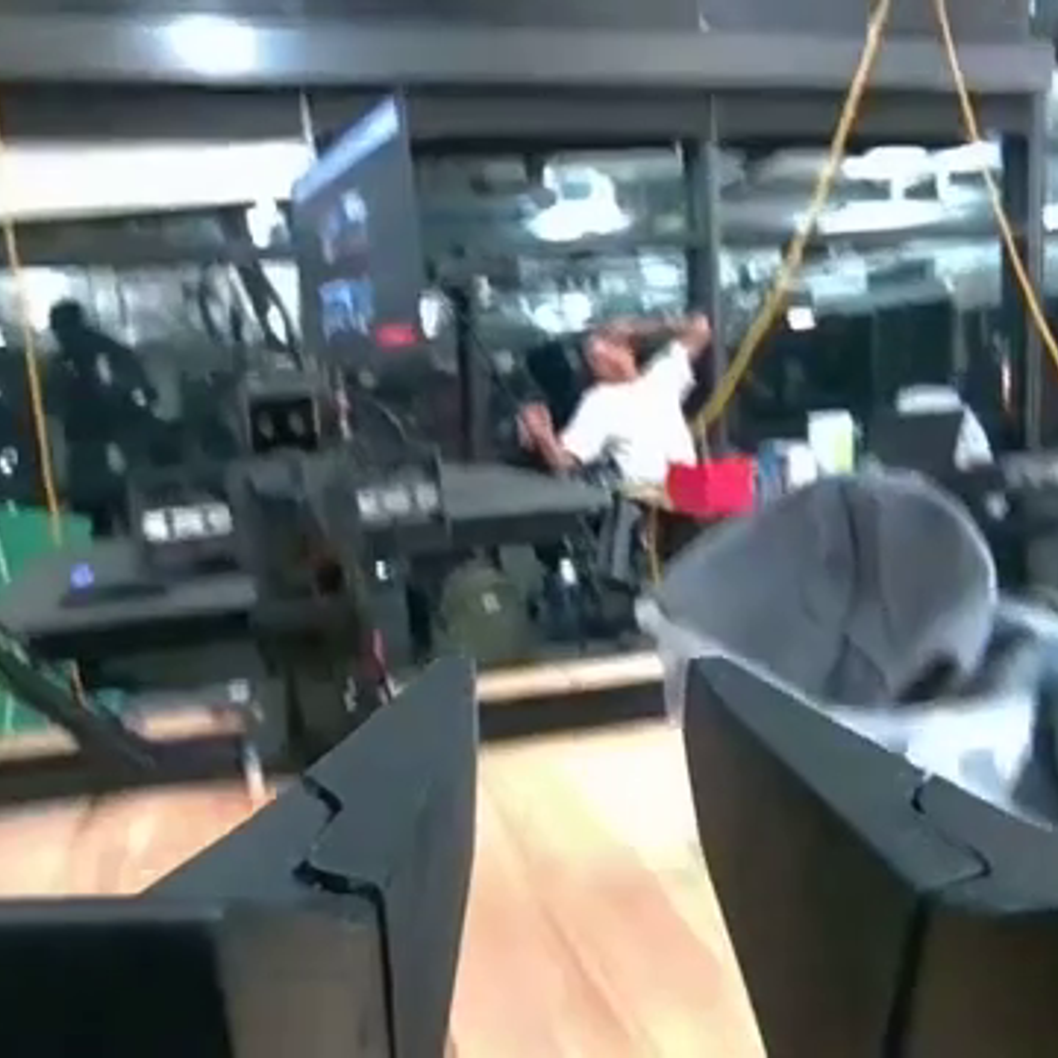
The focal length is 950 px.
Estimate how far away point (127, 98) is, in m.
3.222
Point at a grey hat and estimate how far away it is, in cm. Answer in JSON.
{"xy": [836, 586], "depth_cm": 52.0}
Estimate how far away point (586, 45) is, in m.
3.416
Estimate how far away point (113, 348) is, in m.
3.442
